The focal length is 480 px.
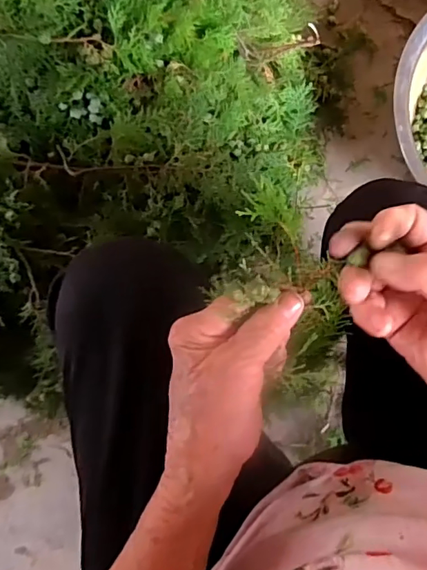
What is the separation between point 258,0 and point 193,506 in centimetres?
66.8

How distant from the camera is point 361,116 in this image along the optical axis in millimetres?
775

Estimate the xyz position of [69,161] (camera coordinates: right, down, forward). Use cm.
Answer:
(-18.1, -17.2, 69.0)

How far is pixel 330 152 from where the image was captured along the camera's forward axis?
790mm

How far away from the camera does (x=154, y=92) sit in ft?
2.279

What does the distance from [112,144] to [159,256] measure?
37.7cm

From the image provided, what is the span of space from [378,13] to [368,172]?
11.44 inches

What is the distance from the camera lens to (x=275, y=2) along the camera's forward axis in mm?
688

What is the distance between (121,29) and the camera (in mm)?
645

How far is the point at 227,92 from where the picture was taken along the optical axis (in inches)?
27.30

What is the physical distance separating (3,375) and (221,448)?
64.6cm

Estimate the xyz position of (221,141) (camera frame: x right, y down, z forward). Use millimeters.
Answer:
(19, -222, 728)

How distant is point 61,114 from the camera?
687mm

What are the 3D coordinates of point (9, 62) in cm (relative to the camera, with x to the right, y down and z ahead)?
(-26.1, -30.5, 69.8)

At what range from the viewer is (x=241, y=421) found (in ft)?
0.943

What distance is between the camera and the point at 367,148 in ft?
2.583
